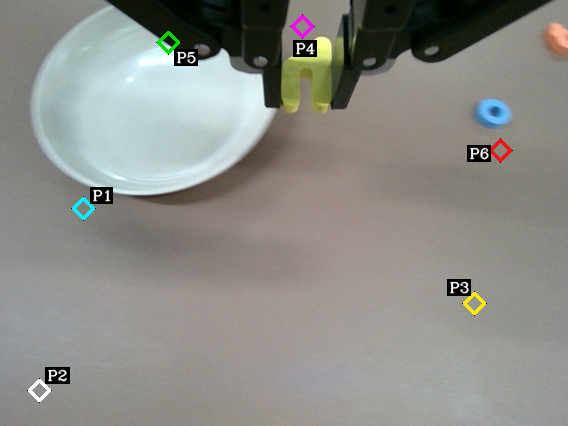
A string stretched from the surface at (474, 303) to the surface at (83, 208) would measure 30.5 centimetres.
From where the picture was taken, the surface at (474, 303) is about 24.5 centimetres away.
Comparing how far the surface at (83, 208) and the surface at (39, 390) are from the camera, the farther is the surface at (83, 208).
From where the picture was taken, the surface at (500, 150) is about 28.5 centimetres away.
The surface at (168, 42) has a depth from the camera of 10.7 centimetres.
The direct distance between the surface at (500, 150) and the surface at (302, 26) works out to 21.2 centimetres.
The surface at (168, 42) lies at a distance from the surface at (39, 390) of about 24.8 centimetres.
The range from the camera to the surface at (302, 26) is 32.9 centimetres.
